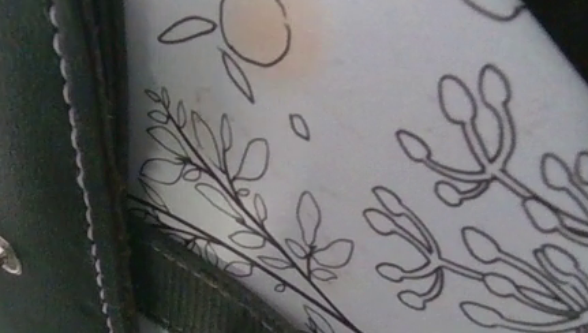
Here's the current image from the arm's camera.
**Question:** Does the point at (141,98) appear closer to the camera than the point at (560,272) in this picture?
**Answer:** No.

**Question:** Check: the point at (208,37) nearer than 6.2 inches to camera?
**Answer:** Yes.

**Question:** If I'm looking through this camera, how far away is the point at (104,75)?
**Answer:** About 2.7 inches.

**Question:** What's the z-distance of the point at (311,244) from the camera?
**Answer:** About 2.9 inches.

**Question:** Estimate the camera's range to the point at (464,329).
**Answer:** About 2.6 inches.

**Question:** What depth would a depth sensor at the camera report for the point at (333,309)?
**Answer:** About 3.0 inches.

